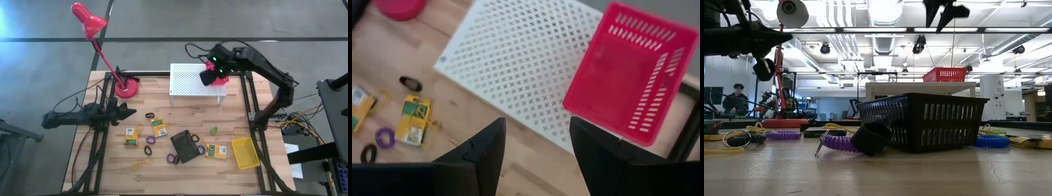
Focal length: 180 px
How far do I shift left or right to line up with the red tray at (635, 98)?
That's 15.2 cm right.
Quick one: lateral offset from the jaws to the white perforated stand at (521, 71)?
That's 1.7 cm left.
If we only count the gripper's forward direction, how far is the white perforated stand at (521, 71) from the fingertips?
Estimated 18.5 cm.
